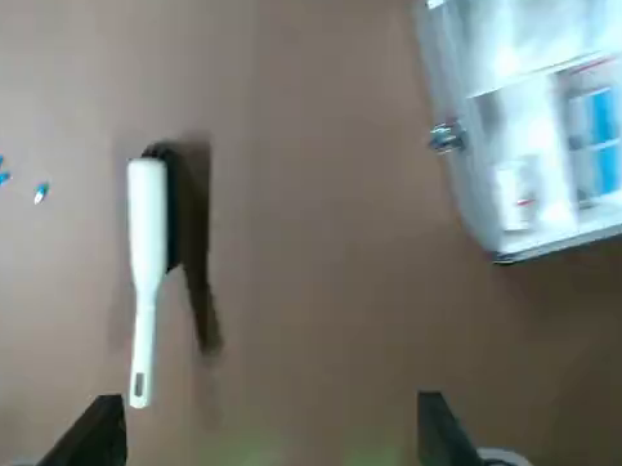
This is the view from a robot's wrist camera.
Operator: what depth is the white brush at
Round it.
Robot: 0.55 meters
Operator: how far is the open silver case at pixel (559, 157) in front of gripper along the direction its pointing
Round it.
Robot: 0.30 meters
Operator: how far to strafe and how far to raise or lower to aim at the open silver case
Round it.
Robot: right: 0.24 meters, up: 0.08 meters
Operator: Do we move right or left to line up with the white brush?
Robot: left
